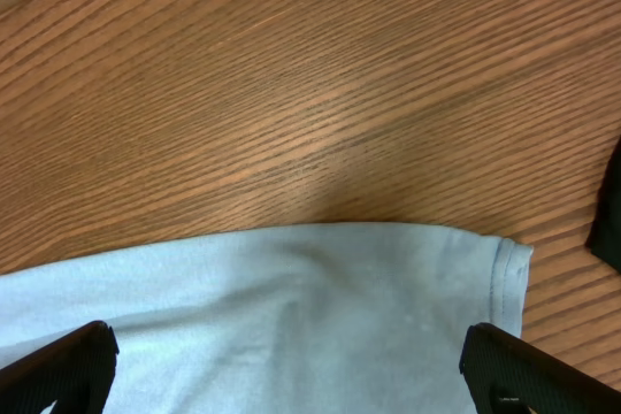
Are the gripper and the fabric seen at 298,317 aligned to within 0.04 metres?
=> No.
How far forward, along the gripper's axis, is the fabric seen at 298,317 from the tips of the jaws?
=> About 10.6 centimetres.
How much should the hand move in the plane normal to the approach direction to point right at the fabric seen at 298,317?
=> Right: 0.5 centimetres, down: 8.5 centimetres.
